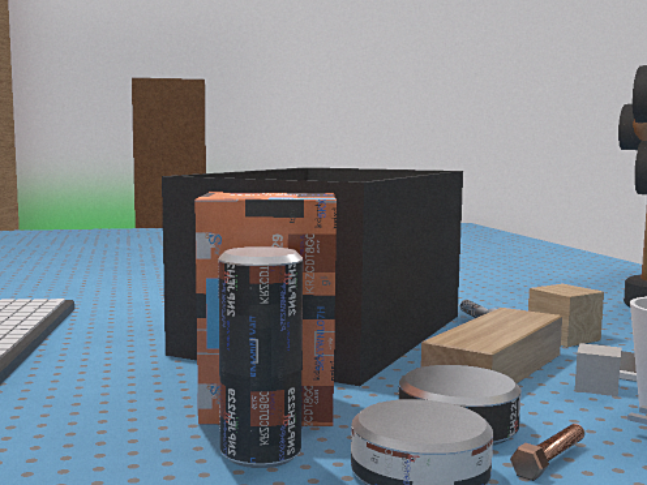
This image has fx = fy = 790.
what is the distance from camera to the block located at x=573, y=309 minus the distance to the can located at x=421, y=450
Reply in plain English. -> About 35.2 centimeters.
Give me the range from the camera to the point at x=255, y=419. Reply in plain English. -> The point at x=255, y=419 sits about 47.9 centimeters away.
How much depth separates the point at x=410, y=436 from the point at x=637, y=293? Reply in plain English. -> By about 52.0 centimeters.
The point at x=184, y=266 vs the point at x=222, y=283: how much deeper into the scene is the first? Reply in plain English. -> Something like 23.7 centimeters.
What depth does the camera see the point at x=191, y=214 at? Reply in plain English. -> It's about 70.9 centimeters away.
Determine the distance from the can located at x=421, y=450 to the block located at x=573, y=309. Reply in plain English. -> Straight line: 40.5 centimeters.
Quick one: depth of the point at x=410, y=386? Reply in plain English. -> I'd say 54.8 centimeters.
